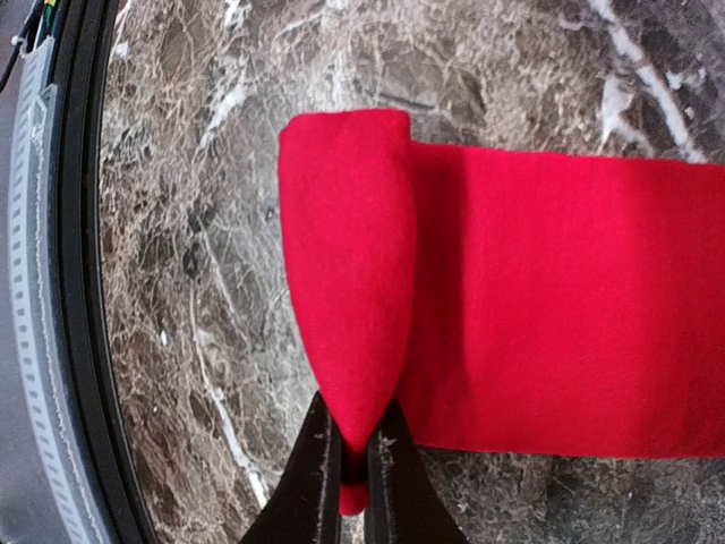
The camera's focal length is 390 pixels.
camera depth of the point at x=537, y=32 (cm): 8.7
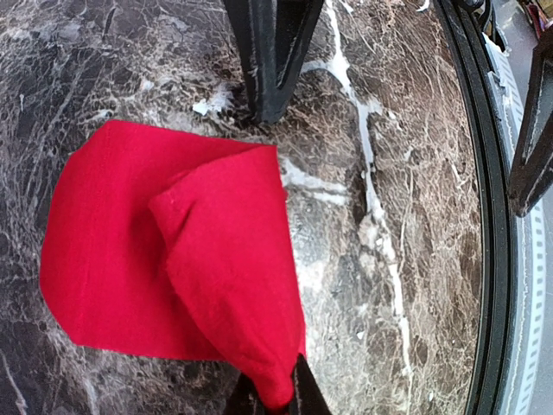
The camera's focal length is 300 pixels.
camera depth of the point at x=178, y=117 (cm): 10.7
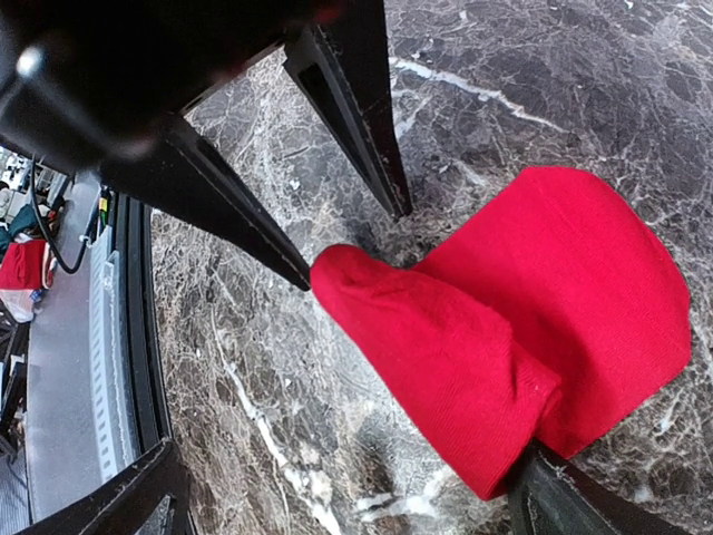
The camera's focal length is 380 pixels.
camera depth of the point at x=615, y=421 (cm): 7.2
